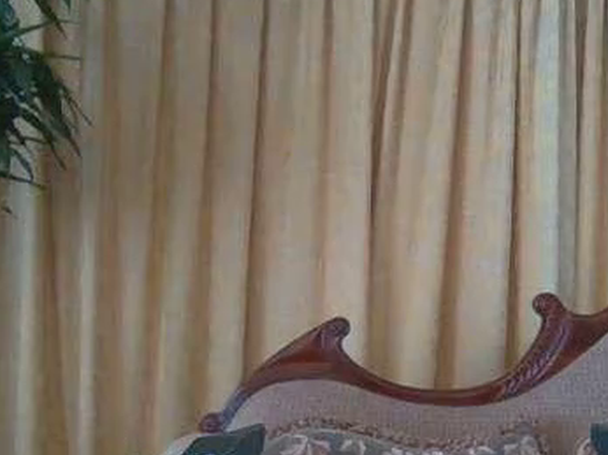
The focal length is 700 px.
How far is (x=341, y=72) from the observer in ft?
7.790

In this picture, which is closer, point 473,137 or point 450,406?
point 450,406

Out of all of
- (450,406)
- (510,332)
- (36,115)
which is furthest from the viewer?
(510,332)

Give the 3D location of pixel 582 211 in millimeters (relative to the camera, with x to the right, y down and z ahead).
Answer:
(967, -58, 2318)

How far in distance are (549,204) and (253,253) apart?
1007mm

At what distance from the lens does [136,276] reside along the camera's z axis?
2394mm

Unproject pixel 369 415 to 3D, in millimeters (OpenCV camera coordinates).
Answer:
(162, 464, 1677)

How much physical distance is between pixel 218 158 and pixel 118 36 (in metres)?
0.521

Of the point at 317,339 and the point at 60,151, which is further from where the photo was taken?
the point at 60,151

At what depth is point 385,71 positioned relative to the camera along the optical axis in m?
2.370

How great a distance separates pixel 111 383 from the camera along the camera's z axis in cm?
235.9

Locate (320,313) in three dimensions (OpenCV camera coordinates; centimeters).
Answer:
(5.9, 29.3, 234.5)

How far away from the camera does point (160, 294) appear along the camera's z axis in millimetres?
2390

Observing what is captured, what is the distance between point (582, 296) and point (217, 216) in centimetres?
128.2

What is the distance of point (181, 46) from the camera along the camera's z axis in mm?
2421

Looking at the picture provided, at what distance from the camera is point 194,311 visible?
7.816 ft

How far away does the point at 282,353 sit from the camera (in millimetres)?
1810

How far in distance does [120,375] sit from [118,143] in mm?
771

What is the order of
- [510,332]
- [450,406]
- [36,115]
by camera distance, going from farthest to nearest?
[510,332] > [36,115] > [450,406]

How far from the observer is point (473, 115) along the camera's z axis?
2.350 metres

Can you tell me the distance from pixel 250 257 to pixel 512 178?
3.033 feet

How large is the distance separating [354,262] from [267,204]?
35.2 cm

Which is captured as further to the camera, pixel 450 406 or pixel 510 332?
pixel 510 332
